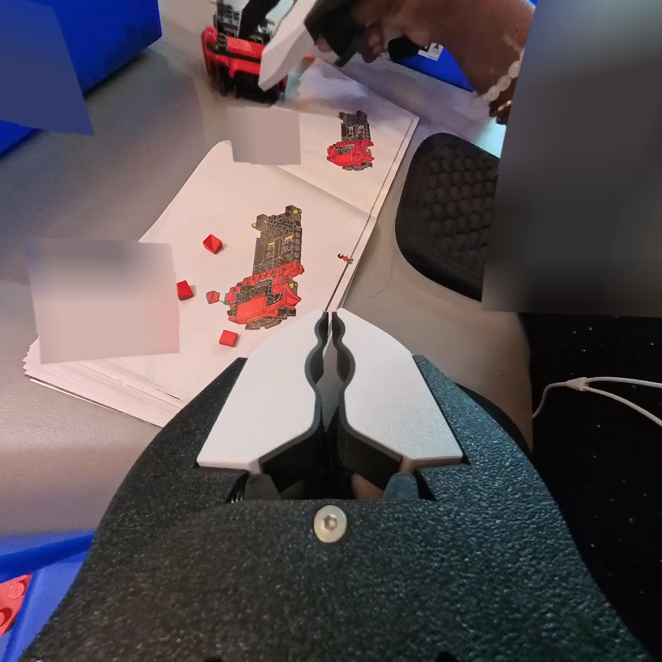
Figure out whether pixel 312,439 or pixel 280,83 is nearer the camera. pixel 312,439
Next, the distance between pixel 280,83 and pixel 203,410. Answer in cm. about 29.4 centimeters
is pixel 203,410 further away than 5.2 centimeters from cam yes
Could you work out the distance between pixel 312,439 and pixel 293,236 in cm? about 15.6 centimeters
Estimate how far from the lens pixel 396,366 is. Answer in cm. about 9.1 centimeters
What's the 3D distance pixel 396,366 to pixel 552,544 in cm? about 5.3 centimeters
